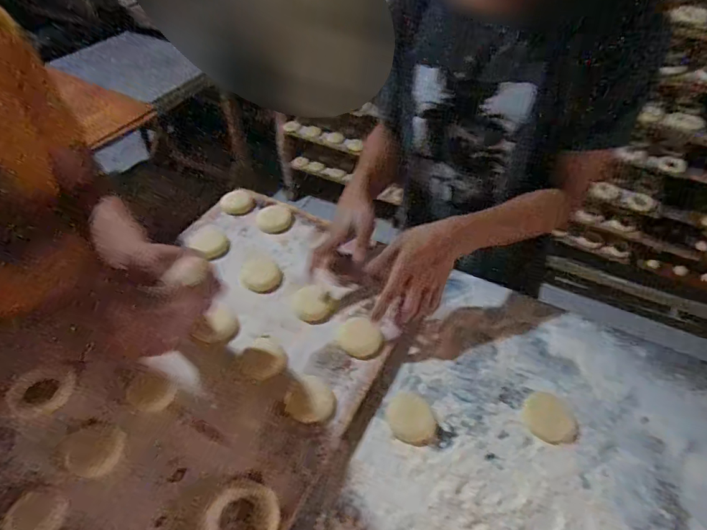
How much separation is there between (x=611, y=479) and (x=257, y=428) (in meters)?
0.433

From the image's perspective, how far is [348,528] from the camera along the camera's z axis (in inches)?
19.43

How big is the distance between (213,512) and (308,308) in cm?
29.5

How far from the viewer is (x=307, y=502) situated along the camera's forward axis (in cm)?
49.5

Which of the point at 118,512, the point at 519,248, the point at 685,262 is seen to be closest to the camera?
the point at 118,512

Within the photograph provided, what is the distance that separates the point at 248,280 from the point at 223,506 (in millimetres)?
317

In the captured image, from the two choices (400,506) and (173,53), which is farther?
(173,53)

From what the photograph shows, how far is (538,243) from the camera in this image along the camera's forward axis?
888mm

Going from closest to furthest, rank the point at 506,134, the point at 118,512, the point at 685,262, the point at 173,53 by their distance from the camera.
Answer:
the point at 118,512 → the point at 506,134 → the point at 173,53 → the point at 685,262

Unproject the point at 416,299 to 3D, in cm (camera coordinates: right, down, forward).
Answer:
(8.8, 4.9, 61.7)

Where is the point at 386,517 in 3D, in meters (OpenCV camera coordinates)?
(0.038, 0.289, 0.501)

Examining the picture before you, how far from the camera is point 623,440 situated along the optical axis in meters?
0.560

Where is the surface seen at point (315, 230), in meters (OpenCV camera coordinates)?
(-0.068, -0.062, 0.786)

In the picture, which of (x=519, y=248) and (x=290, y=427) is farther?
(x=519, y=248)

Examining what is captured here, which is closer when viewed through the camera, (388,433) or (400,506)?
(400,506)

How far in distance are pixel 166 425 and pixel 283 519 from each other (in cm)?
18.8

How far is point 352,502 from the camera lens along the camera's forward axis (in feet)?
1.684

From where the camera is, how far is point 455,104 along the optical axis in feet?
2.339

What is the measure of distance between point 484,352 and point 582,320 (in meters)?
0.165

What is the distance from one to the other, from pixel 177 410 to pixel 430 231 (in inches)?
16.27

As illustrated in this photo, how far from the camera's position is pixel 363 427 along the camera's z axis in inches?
22.35

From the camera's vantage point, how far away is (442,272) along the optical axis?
632 millimetres

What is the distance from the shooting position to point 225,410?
562mm
